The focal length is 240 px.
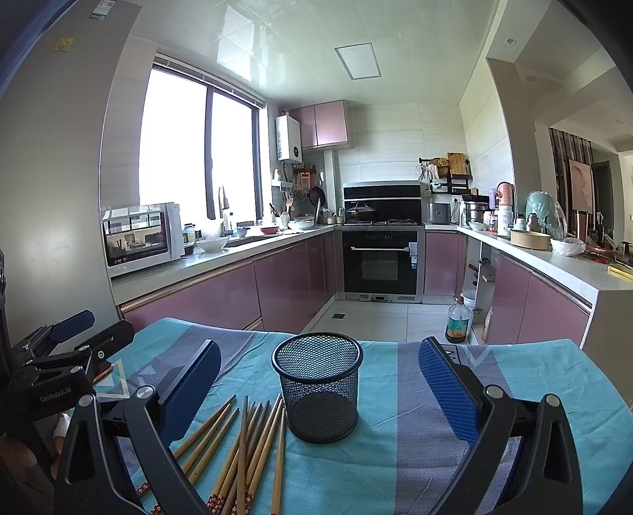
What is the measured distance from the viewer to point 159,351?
1.235 feet

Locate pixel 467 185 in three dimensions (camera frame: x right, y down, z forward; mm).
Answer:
(1671, -985, 2221)

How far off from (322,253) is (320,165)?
1252 mm

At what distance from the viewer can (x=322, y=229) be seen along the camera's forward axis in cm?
210.1

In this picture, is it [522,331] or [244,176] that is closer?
[522,331]

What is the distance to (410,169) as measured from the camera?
7.970 ft

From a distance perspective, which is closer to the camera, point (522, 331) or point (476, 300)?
point (522, 331)

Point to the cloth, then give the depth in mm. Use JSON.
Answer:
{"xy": [415, 416], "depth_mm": 227}

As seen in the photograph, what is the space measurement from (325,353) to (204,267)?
754 millimetres

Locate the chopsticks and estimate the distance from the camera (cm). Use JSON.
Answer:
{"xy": [243, 451], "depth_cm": 18.8}

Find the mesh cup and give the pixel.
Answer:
(319, 392)

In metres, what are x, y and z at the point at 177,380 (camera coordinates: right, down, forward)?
(-0.052, 0.039, 0.072)

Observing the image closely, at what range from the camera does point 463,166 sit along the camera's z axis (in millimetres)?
2158

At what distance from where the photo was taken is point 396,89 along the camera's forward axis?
6.259 feet

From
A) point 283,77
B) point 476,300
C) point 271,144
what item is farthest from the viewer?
point 271,144

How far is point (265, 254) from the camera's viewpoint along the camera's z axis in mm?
1277

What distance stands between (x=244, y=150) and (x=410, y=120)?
1882mm

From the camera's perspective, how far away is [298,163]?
2.629 m

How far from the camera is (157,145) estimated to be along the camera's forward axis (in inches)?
45.11

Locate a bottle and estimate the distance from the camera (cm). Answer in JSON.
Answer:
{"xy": [458, 321], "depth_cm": 149.2}

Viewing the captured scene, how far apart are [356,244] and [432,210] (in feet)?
2.720
